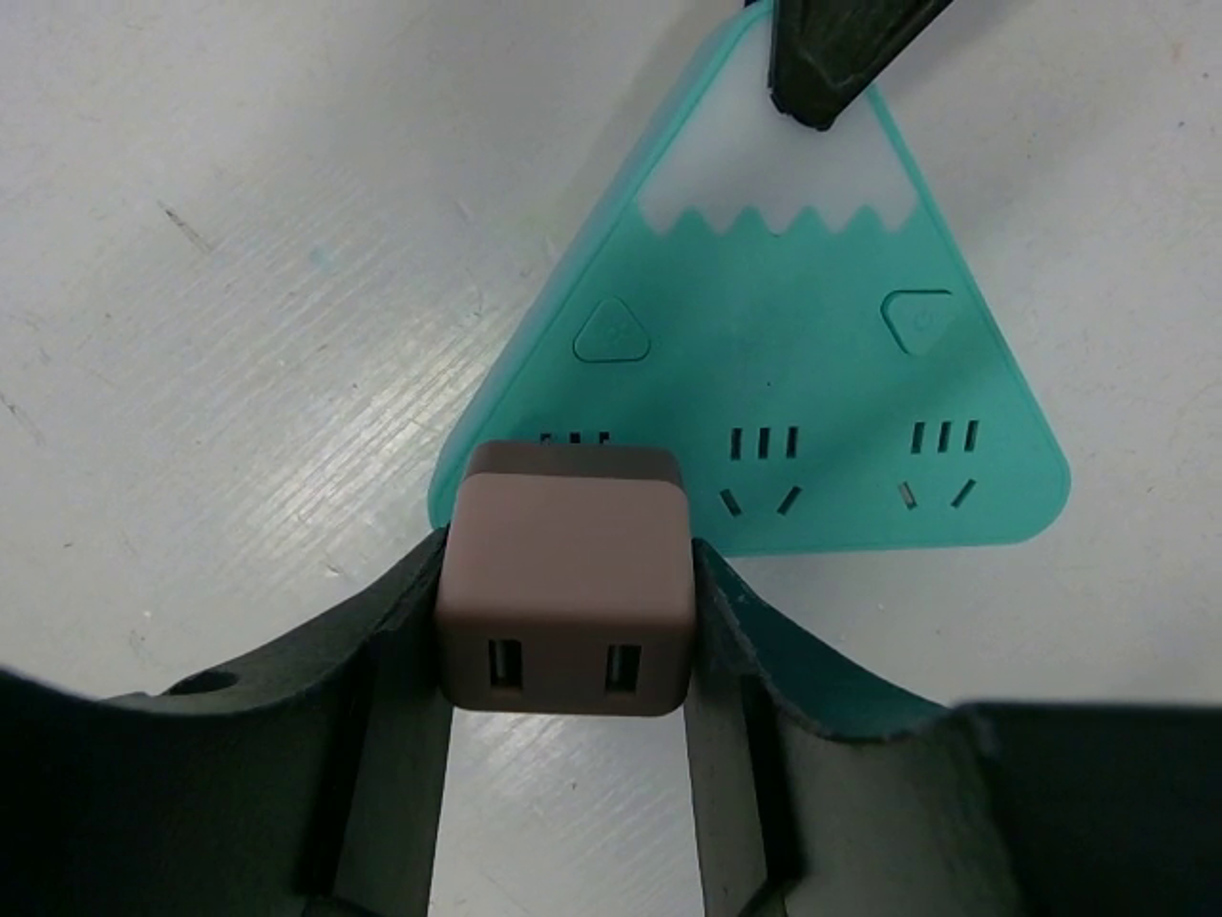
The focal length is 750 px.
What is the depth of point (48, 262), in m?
0.185
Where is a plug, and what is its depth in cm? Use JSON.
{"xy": [566, 591], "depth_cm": 11.0}
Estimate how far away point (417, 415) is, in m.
0.196
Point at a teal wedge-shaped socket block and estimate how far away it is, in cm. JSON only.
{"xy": [766, 310], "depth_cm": 15.4}
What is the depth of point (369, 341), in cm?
19.3
